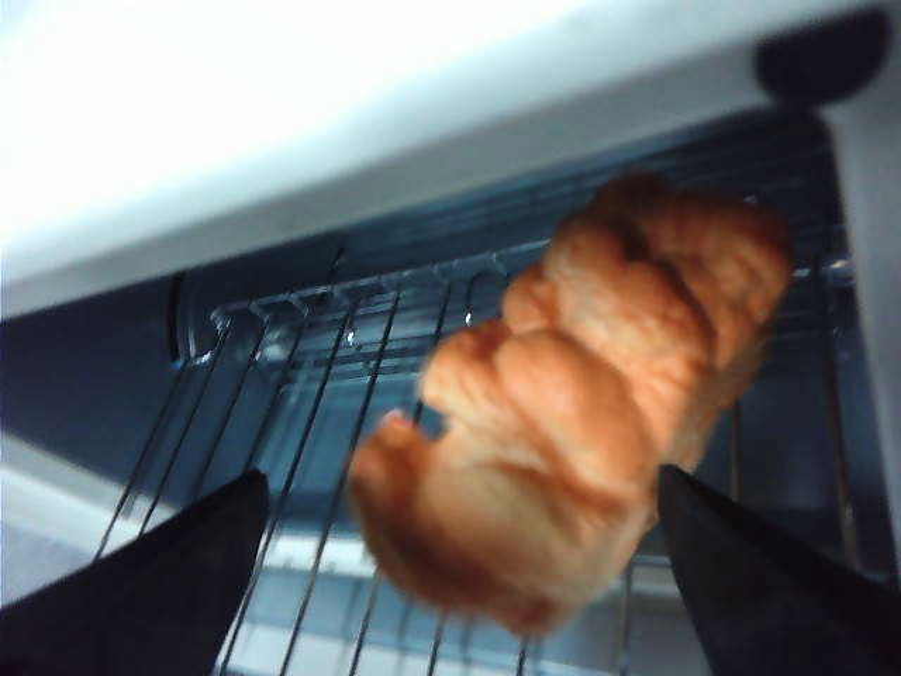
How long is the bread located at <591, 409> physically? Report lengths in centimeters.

10.2cm

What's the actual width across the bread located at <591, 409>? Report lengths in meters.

0.044m

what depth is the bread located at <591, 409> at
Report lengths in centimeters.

11.3cm

